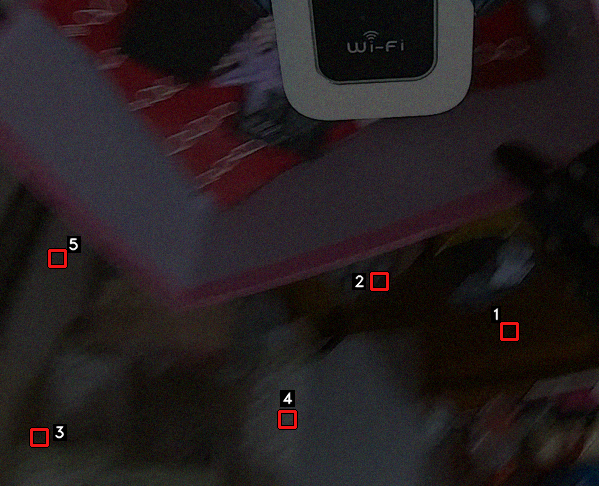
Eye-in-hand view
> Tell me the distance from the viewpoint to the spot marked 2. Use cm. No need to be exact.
153 centimeters
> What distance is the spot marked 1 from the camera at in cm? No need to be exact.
113 centimeters
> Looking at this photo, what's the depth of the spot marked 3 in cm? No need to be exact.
103 centimeters
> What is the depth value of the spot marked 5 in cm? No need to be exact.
124 centimeters
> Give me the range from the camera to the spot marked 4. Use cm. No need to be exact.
99 centimeters
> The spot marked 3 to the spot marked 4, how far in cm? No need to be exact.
55 centimeters
